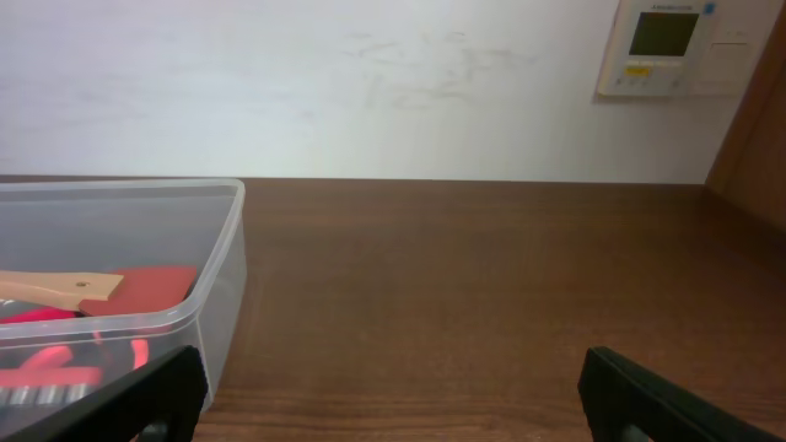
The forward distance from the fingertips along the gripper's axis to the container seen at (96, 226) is 25.2 cm.
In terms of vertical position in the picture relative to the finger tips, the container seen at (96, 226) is further up.
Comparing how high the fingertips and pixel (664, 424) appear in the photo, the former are higher.
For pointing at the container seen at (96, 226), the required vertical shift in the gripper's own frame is down.
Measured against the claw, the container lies left.
